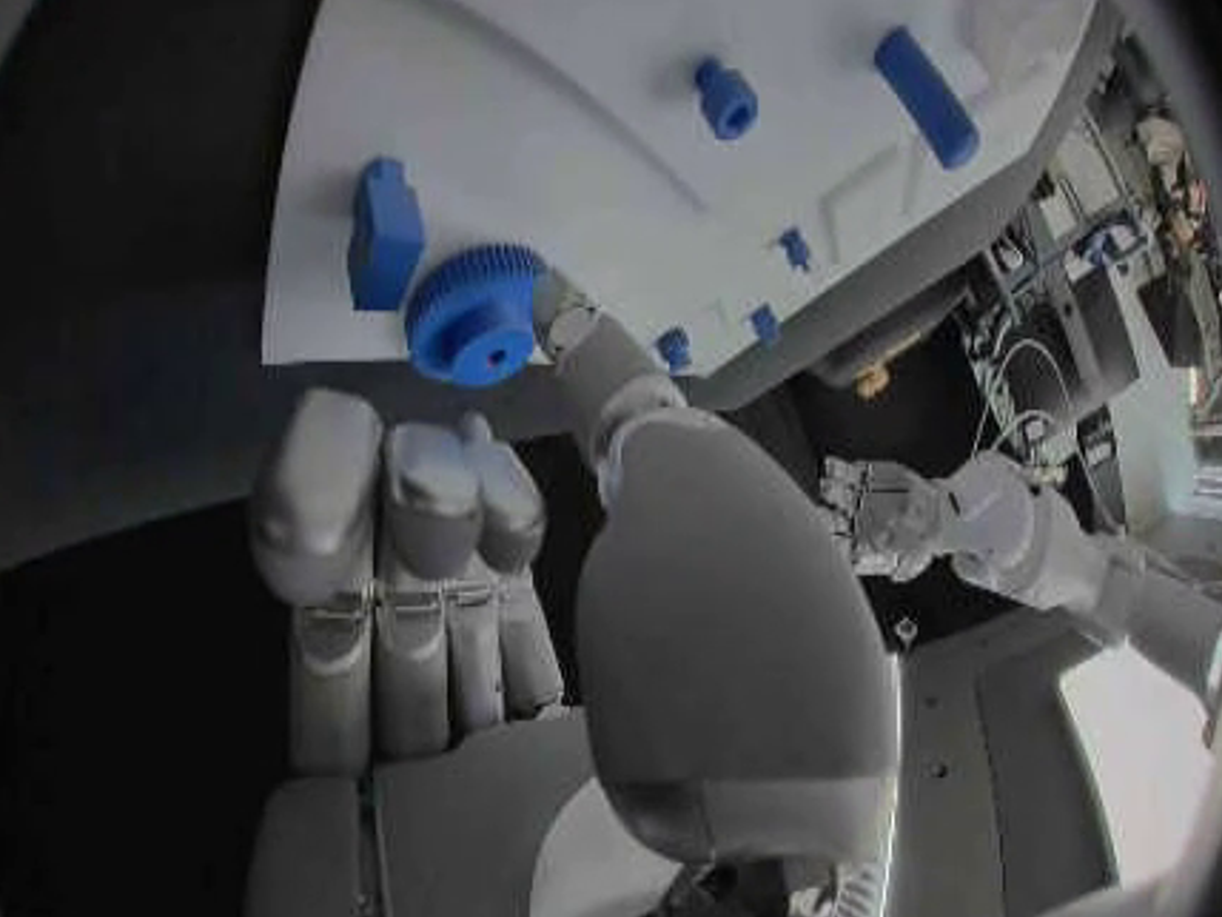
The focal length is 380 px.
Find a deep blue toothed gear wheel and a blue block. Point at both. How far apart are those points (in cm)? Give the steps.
Deep blue toothed gear wheel: at (471, 323), depth ~ 12.7 cm
Blue block: at (391, 237), depth ~ 7.0 cm
Offset in the image plane ~ 0.6 cm
Depth offset = 12.7 - 7.0 = 5.7 cm
Distance = sqrt(offset in the image plane**2 + depth offset**2) = sqrt(0.6**2 + 5.7**2) = 5.7 cm
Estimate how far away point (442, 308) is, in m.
0.121
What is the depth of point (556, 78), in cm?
7.4
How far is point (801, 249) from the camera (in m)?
0.178
